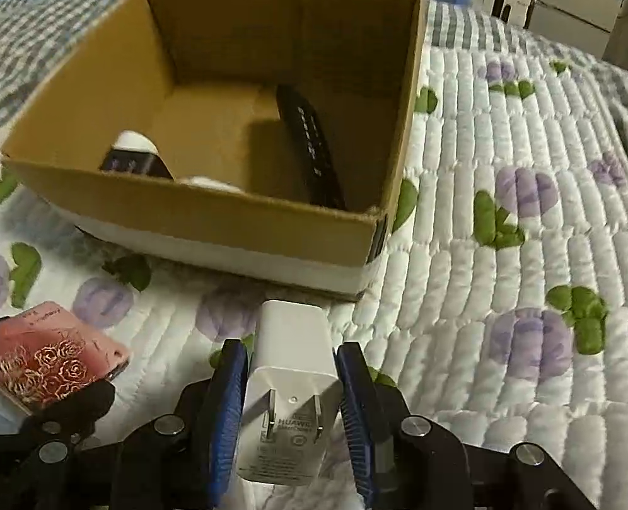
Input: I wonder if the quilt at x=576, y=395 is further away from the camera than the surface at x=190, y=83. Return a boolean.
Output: false
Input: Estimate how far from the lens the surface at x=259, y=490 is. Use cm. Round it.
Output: 17 centimetres
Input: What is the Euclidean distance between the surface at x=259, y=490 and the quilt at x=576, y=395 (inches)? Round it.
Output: 6 inches
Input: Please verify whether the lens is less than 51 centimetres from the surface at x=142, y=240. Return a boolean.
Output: true
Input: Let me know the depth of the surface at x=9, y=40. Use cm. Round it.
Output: 31 centimetres
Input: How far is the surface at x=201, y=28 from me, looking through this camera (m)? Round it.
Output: 0.27 metres
